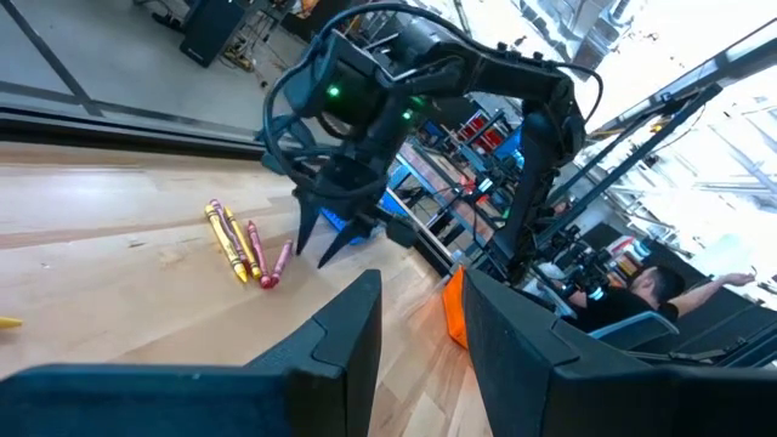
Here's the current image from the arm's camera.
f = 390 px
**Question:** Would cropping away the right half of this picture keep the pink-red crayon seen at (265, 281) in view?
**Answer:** Yes

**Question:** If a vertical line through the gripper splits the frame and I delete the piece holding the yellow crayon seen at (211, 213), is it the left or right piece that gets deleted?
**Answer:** Left

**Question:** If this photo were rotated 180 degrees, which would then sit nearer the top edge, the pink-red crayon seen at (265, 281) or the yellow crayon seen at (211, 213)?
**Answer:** The pink-red crayon

